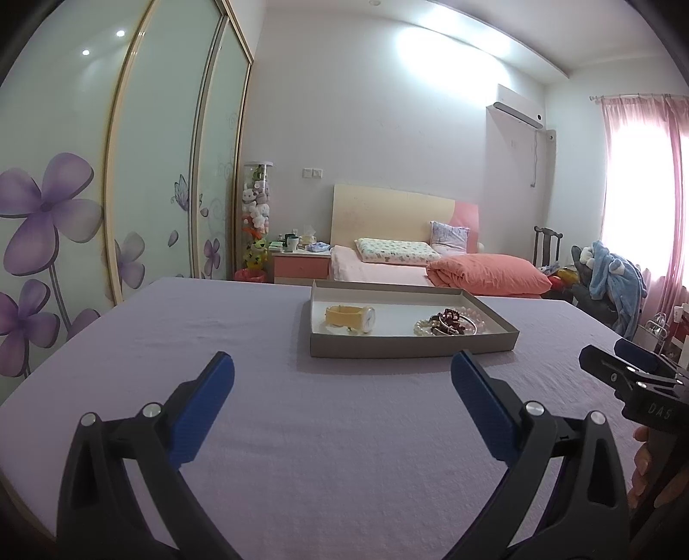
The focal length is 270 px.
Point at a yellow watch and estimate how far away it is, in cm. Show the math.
Position in the image: (360, 319)
Edges: (325, 318), (375, 320)
Span in the image = √((375 - 325)² + (320 - 318)²) = 50 px
Real span ≈ 7.4 cm
Distance from the camera = focal length × real span / span in the image = 270 × 7.4 / 50 = 40.0 cm
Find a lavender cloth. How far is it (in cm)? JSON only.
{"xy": [333, 459], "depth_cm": 18.2}
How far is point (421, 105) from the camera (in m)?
2.07
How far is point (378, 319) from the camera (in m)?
0.44
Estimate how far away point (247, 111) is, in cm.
192.8
